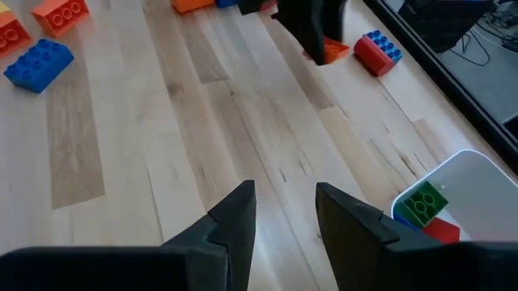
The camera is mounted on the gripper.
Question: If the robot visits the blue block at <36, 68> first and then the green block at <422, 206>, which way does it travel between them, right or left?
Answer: right

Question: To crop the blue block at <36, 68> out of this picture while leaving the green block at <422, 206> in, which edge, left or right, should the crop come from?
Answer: left

